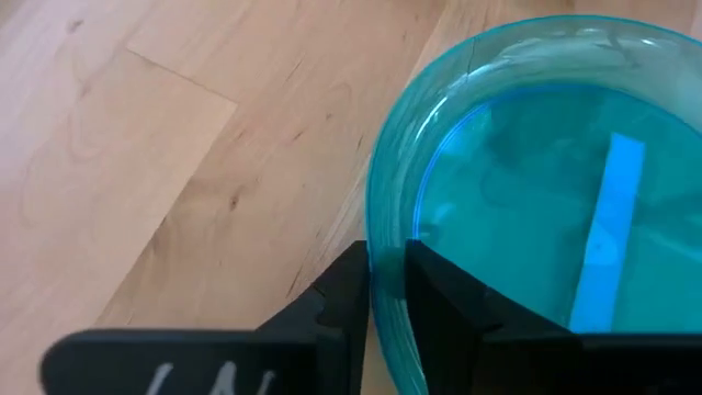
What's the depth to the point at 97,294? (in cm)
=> 9.6 cm.
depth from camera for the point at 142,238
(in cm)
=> 10.0 cm.
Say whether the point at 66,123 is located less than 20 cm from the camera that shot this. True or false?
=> True.
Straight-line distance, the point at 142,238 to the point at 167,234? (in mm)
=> 7 mm.
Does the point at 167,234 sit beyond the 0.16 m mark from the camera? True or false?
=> False.
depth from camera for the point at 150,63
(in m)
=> 0.113 m.
